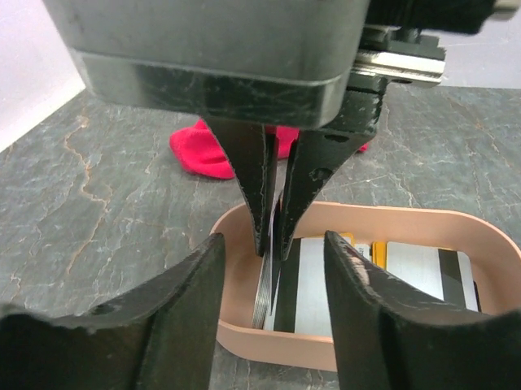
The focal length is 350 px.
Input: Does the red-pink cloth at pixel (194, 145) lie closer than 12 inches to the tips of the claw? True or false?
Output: True
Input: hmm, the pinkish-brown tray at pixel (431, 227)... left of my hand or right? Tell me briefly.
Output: Easy: right.
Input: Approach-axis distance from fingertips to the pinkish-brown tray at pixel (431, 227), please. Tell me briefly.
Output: Approximately 2.2 inches.
